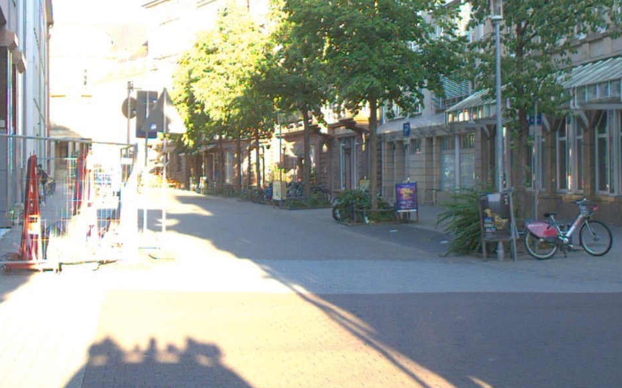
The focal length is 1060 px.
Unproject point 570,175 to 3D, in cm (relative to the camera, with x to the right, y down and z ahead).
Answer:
(780, -53, 3297)

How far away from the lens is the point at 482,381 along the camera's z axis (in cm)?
843

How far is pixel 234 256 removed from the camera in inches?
815

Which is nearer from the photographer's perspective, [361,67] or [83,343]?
[83,343]

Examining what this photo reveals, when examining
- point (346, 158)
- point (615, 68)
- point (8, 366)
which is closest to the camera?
point (8, 366)

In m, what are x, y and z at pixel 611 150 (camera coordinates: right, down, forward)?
(8.21, -1.18, 30.15)

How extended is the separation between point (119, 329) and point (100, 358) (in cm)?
159

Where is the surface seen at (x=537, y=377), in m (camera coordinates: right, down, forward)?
(1.73, 1.33, 8.44)

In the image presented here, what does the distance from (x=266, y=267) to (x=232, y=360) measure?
925 centimetres

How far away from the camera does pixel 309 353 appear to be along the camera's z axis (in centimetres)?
950

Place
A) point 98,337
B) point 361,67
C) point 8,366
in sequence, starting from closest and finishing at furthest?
1. point 8,366
2. point 98,337
3. point 361,67

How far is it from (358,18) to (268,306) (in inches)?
897

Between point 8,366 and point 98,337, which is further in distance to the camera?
point 98,337

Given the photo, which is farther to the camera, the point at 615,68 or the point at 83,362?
the point at 615,68

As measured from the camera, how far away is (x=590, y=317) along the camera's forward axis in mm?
11733

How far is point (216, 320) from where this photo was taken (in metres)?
11.5

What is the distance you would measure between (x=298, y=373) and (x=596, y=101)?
24.1 m

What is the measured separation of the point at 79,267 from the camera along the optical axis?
55.2 feet

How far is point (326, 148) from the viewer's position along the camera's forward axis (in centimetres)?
6728

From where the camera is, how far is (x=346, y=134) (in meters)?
63.0

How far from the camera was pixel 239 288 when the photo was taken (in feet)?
48.3

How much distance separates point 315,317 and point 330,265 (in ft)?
24.4

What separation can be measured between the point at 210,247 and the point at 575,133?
14.3m
